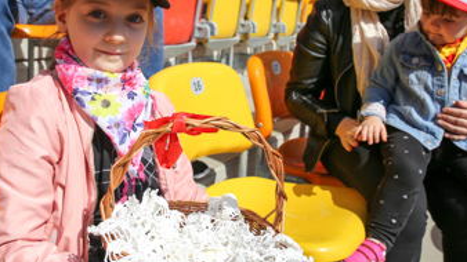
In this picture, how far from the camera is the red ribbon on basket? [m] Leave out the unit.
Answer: 0.94
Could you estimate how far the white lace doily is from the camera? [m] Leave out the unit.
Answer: 0.85
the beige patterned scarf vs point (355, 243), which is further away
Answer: beige patterned scarf
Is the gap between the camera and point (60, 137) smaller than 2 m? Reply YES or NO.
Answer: YES
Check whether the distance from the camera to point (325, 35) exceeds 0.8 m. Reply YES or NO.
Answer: YES
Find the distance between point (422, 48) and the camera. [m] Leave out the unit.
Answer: 1.39
